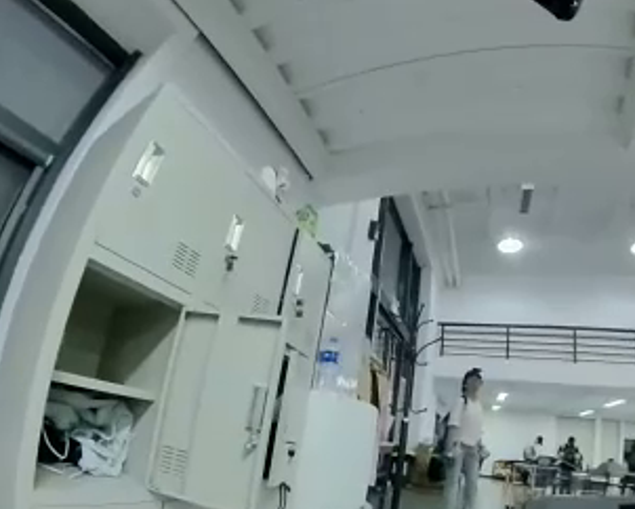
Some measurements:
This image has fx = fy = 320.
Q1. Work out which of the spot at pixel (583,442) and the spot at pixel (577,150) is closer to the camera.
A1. The spot at pixel (577,150).

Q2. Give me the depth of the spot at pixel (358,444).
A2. 118 cm.

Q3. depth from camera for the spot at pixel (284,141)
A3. 201 cm.

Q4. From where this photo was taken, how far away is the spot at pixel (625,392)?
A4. 379 cm.

